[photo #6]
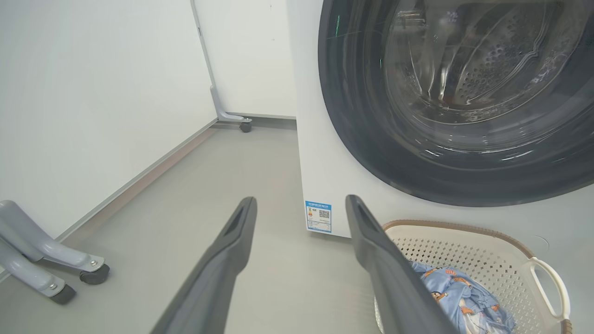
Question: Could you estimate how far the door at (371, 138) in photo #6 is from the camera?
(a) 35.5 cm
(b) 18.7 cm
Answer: (a)

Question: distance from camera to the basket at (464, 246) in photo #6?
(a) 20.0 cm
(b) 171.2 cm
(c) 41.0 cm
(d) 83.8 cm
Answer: (c)

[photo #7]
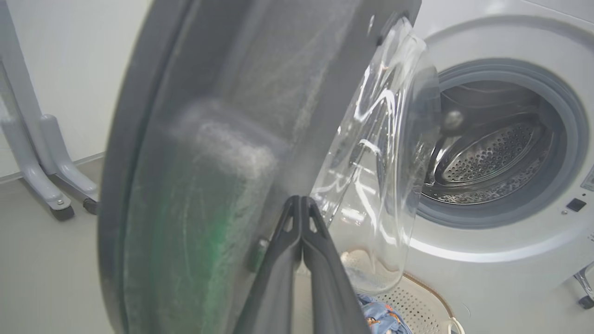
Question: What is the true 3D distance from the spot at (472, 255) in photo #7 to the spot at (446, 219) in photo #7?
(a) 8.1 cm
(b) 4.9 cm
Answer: (a)

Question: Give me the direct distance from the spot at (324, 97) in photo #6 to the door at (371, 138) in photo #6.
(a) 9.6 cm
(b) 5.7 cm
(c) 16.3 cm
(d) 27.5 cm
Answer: (a)

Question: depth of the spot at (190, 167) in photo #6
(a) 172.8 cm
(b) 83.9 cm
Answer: (b)

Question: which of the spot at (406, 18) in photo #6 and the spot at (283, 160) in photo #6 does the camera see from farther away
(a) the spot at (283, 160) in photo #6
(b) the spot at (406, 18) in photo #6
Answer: (a)

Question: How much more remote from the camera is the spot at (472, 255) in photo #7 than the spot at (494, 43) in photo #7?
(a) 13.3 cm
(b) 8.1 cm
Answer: (a)

